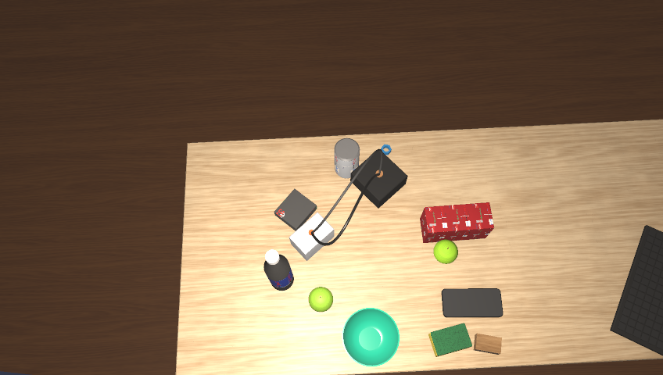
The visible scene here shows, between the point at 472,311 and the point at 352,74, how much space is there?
158.6 cm

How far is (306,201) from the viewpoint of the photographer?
58.47 inches

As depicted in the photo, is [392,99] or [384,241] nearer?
[384,241]

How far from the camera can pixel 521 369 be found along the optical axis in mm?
2204

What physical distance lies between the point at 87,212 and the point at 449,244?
5.674 ft

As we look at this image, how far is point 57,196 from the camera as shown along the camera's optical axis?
250.1 cm

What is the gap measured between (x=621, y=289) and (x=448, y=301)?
44.1cm

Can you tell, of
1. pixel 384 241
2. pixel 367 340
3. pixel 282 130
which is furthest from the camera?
pixel 282 130

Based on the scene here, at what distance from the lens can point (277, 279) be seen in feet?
4.278

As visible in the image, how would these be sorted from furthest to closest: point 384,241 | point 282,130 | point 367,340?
point 282,130 → point 384,241 → point 367,340

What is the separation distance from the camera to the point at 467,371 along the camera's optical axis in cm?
220.5

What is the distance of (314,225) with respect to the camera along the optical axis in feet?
4.652

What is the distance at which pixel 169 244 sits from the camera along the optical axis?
7.911ft

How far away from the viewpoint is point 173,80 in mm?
2712

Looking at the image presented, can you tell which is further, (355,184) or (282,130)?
(282,130)

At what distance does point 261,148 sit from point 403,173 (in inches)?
15.90

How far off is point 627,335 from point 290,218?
87.6cm

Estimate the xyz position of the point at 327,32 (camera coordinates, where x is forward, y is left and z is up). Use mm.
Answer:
(2802, 18, 772)

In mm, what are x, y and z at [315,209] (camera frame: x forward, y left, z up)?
(1501, 43, -59)

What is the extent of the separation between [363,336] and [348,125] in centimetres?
139.1

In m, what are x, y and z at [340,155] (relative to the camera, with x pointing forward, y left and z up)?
(1.432, -0.023, 0.083)

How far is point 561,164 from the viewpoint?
60.85 inches
